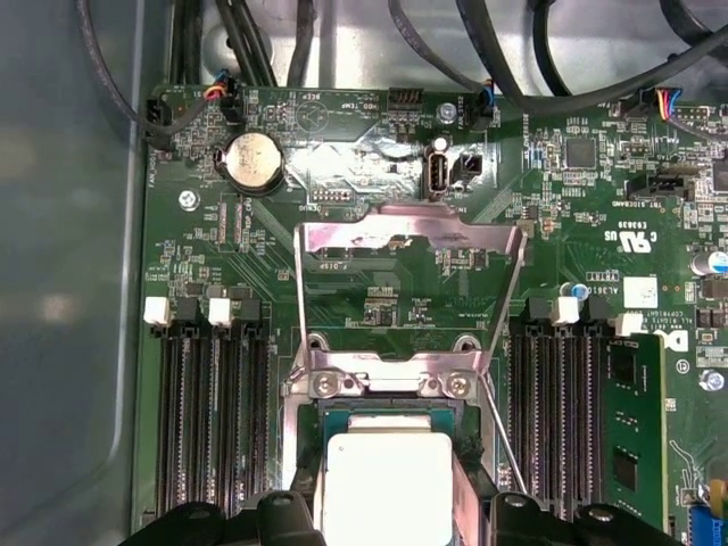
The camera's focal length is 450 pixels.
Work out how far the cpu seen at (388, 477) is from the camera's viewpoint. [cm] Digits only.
14.7

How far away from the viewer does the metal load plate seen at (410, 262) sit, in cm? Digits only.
16.7

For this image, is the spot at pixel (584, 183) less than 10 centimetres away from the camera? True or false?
False

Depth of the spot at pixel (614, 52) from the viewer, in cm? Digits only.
18.9

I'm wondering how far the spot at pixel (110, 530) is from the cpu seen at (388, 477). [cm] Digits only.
9.4

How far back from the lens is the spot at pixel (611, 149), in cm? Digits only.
17.2

